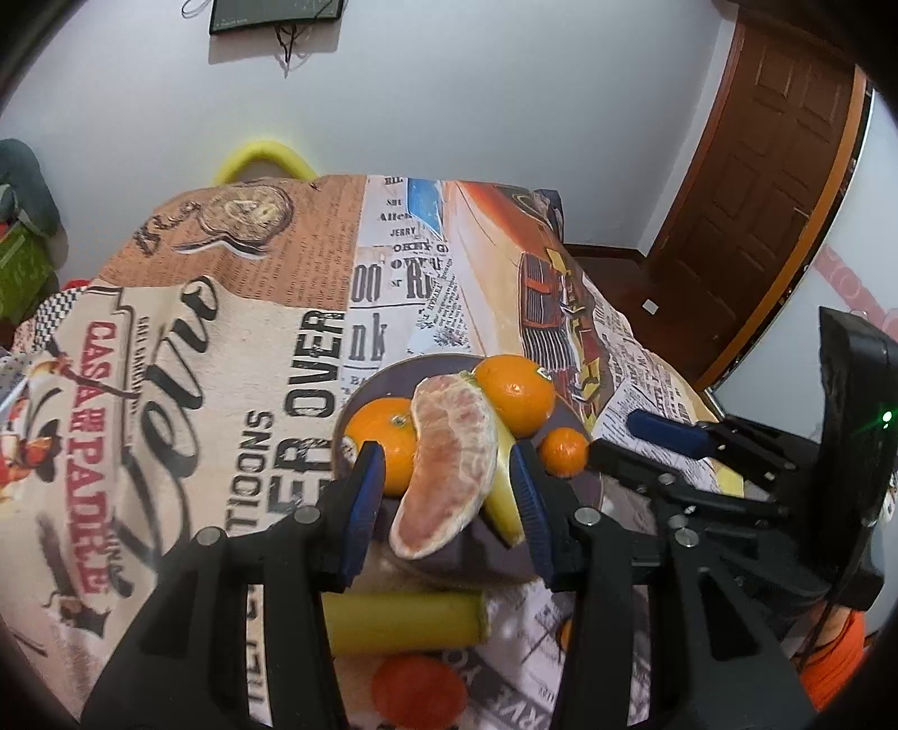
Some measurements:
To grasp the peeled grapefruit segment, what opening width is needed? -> 44 millimetres wide.
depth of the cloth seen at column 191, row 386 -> Estimated at 217 millimetres.
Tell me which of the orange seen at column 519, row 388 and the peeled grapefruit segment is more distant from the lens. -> The more distant is the orange.
